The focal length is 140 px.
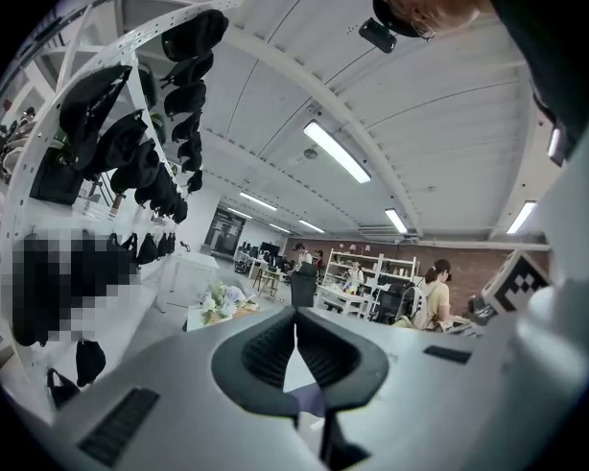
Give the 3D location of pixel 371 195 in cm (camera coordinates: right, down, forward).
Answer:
(171.4, -89.8, 293.9)

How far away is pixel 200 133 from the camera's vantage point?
2170mm

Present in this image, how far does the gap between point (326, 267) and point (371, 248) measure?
1.649m

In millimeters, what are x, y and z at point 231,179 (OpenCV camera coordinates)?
(-1966, -1747, 4170)

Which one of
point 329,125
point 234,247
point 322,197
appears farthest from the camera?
point 234,247

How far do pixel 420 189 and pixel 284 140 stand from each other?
2.630 meters

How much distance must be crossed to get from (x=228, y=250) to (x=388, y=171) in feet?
16.289

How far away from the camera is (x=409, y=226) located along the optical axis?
11.741 feet

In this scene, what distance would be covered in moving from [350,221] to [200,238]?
495.0cm

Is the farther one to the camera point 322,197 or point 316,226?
point 316,226

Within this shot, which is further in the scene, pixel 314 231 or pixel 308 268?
pixel 314 231

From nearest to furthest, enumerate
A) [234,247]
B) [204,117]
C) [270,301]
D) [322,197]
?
[204,117] → [270,301] → [322,197] → [234,247]

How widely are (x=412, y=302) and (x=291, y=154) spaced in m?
2.844

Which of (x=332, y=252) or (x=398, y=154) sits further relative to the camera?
(x=332, y=252)

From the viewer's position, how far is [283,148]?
236.8cm

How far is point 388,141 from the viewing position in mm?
1560

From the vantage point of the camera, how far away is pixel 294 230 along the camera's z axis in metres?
5.219

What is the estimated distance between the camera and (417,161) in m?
1.636

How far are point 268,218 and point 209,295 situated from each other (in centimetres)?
468.7

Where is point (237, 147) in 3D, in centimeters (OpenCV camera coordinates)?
(-115.2, -178.8, 255.6)

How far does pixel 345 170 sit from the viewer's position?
8.090 feet

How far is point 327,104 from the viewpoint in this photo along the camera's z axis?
46.70 inches

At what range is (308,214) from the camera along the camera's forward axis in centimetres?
488.6
